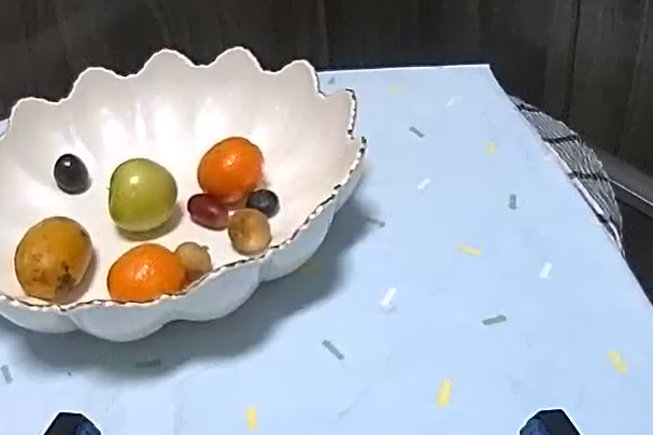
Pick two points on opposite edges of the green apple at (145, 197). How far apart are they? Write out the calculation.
Real size: about 4.6 cm
Edge pixels: (108, 197), (178, 197)
Size in the image = 178 - 108 = 70 px
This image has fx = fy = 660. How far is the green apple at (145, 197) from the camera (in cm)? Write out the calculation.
Depth = focal length * real size / size in the image = 660 * 4.6 / 70 = 43.4 cm
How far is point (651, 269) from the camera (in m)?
0.553
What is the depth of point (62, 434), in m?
0.101
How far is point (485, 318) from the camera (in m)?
0.356
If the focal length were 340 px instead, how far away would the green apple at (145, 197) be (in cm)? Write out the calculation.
Depth = focal length * real size / size in the image = 340 * 4.6 / 70 = 22.3 cm
